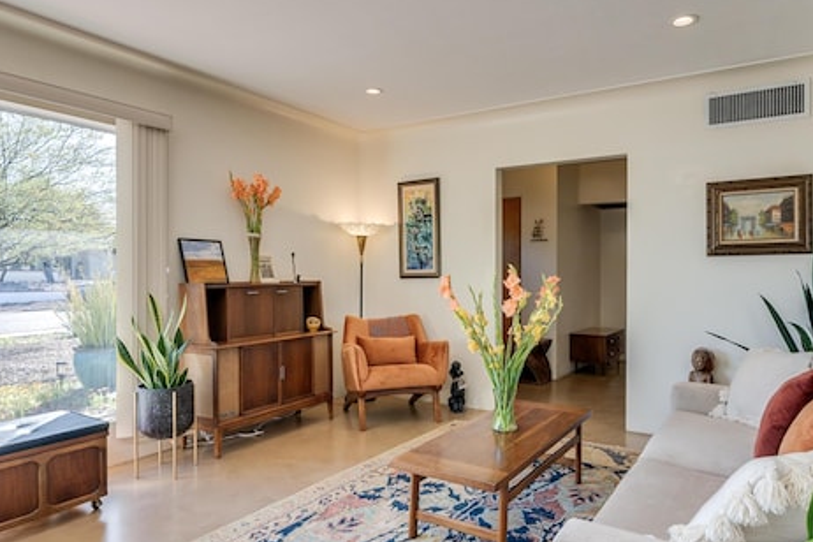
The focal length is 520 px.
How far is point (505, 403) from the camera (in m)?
2.715
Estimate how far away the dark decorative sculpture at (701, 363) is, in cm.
370.1
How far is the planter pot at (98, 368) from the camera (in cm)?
346.9
